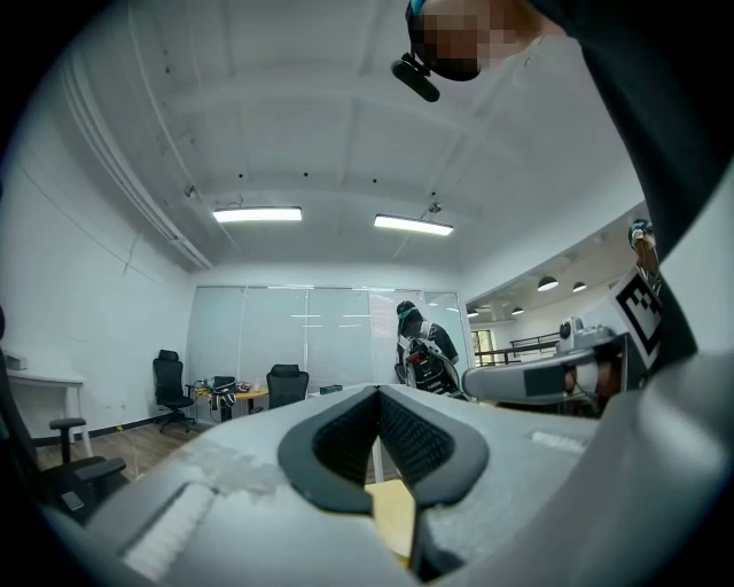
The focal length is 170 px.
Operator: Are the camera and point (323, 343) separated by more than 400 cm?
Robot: no
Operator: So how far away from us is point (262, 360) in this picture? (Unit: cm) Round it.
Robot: 221 cm
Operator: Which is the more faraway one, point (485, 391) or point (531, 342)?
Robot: point (531, 342)
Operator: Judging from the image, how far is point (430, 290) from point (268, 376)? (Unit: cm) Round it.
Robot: 294 cm
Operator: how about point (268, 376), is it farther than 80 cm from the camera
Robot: yes
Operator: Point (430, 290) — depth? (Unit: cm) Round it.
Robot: 321 cm
